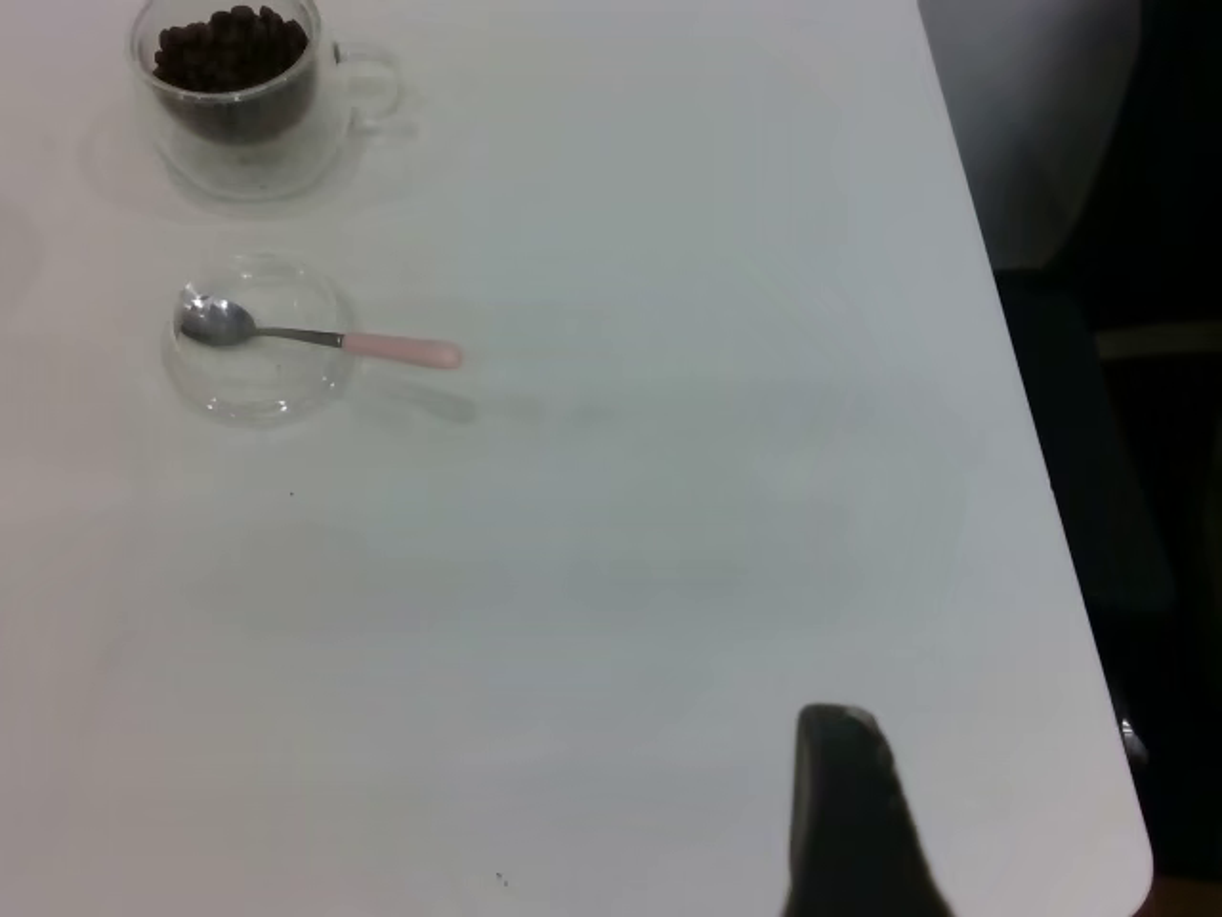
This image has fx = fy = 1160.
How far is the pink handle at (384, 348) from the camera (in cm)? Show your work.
Real size: about 5.6 cm
Edges: (342, 344), (460, 357)
Size in pixels = sqrt((460 - 342)^2 + (357 - 344)^2) = 119 px
Distance = focal length * real size / size in pixels = 1160 * 5.6 / 119 = 54.6 cm
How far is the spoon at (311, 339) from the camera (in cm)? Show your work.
Real size: about 12.5 cm
Edges: (178, 310), (439, 368)
Size in pixels = sqrt((439 - 178)^2 + (368 - 310)^2) = 267 px
Distance = focal length * real size / size in pixels = 1160 * 12.5 / 267 = 54.3 cm
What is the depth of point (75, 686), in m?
0.456
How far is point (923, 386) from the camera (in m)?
0.538
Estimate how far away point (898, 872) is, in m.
0.092
